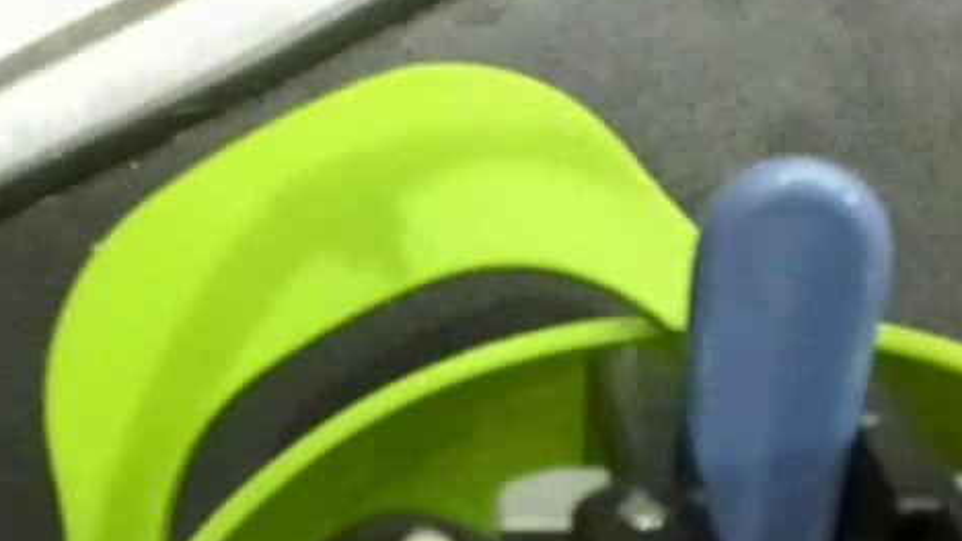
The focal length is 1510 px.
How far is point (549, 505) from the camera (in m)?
0.15
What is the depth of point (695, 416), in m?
0.15
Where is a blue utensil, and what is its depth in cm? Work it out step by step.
Pixel: (792, 268)
Endpoints: (689, 385), (863, 414)
Span in pixels = sqrt((863 - 689)**2 + (414 - 385)**2) = 176 px
Real span ~ 1.7 cm
Depth = focal length * real span / span in pixels = 1510 * 1.7 / 176 = 14.6 cm
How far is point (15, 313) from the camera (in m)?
0.29
